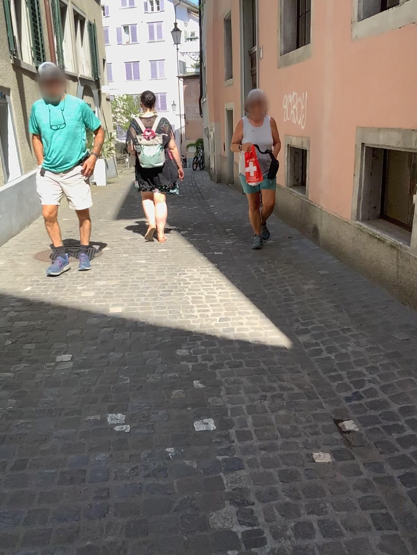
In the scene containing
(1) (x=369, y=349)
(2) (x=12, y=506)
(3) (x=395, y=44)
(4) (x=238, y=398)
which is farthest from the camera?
(3) (x=395, y=44)

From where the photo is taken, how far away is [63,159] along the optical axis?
4.55m

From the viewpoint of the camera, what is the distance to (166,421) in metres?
2.41

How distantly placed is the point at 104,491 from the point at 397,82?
3.11m

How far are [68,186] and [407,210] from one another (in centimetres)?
306

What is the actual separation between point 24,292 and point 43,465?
2336 mm

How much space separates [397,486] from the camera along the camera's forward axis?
1.98 meters

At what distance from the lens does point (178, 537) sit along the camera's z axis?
1742 millimetres

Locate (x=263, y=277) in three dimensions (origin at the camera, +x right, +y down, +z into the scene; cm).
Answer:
(48, 0, 451)

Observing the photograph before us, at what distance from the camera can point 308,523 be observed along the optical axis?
71.4 inches

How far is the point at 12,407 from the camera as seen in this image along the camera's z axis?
2.51 m

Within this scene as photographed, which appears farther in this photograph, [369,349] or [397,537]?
[369,349]

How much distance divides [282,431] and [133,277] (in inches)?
100

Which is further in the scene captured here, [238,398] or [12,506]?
[238,398]

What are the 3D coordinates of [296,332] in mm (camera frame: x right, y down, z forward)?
(583, 367, 3399)

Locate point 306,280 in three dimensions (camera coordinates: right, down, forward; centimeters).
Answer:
(83, 2, 435)

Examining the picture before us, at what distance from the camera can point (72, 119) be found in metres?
4.54

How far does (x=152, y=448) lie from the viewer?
2.22 meters

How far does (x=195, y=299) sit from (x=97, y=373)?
1.35m

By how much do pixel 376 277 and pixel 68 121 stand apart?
2913 millimetres

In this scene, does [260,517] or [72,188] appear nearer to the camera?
[260,517]

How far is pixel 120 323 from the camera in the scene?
11.7ft

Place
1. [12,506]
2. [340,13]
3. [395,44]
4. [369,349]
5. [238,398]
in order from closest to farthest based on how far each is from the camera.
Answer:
[12,506] < [238,398] < [369,349] < [395,44] < [340,13]
